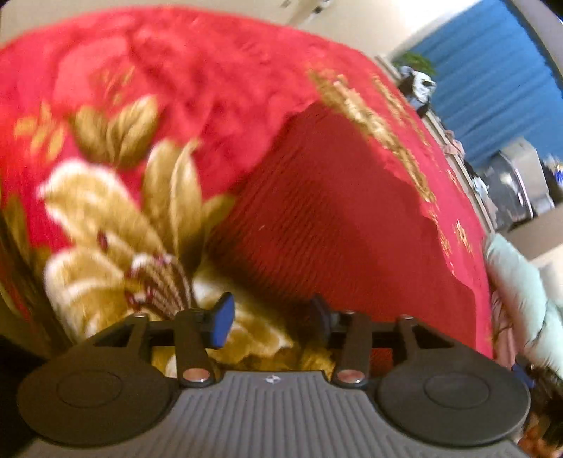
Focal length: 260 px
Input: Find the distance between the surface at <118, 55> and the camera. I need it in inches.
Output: ~7.5 inches
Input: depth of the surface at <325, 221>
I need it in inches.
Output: ~8.5 inches
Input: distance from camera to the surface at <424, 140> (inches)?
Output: ~42.3 inches
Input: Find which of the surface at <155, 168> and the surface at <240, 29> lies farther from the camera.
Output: the surface at <240, 29>
